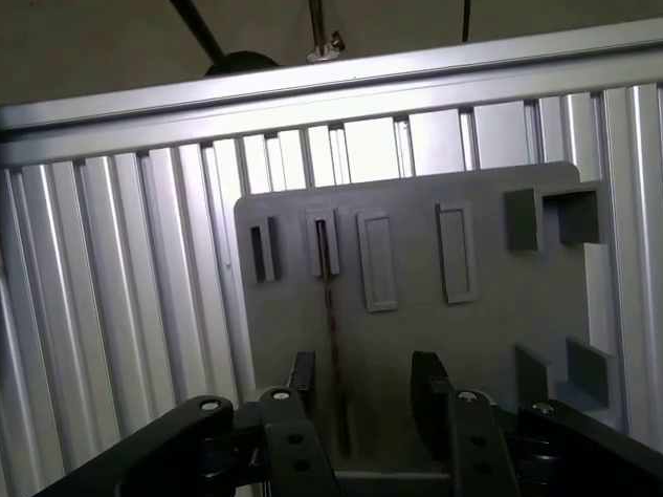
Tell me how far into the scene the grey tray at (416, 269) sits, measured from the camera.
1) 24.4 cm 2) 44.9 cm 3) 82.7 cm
1) 24.4 cm
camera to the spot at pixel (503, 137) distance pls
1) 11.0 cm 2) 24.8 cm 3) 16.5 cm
2) 24.8 cm
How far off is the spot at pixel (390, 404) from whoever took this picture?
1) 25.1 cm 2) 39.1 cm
1) 25.1 cm
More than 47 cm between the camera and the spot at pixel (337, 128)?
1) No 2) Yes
1) No
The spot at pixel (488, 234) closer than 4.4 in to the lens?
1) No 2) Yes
1) No
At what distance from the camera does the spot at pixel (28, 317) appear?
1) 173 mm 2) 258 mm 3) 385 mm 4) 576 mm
2) 258 mm
